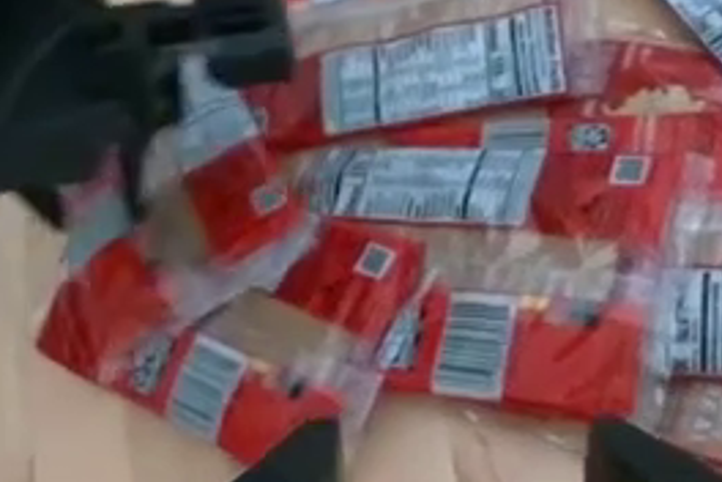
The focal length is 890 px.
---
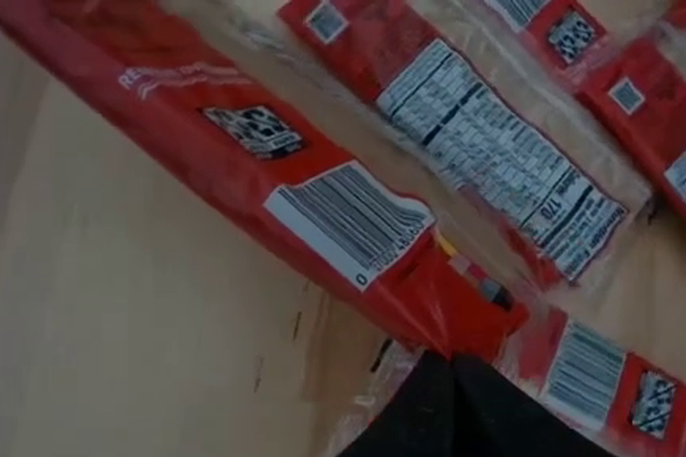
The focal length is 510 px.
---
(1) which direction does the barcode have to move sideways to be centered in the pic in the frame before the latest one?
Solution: left
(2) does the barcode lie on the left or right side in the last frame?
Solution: right
